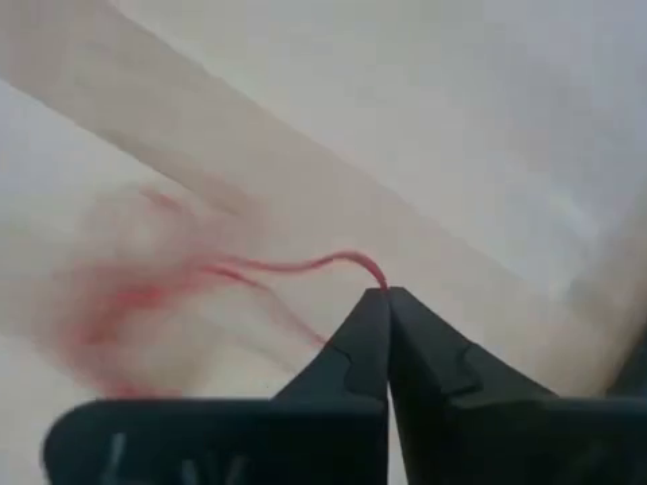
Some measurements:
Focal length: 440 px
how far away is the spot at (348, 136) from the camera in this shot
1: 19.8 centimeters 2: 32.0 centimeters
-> 1
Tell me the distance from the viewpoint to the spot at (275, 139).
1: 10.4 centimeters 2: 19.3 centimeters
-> 2
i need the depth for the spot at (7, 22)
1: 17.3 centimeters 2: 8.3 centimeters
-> 1
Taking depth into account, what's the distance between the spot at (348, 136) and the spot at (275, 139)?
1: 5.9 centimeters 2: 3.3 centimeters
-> 2
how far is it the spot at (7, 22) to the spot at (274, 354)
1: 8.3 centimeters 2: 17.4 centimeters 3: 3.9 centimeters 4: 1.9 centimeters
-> 2
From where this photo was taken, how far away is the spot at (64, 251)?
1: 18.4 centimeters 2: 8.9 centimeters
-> 1
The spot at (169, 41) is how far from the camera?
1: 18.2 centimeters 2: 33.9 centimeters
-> 1
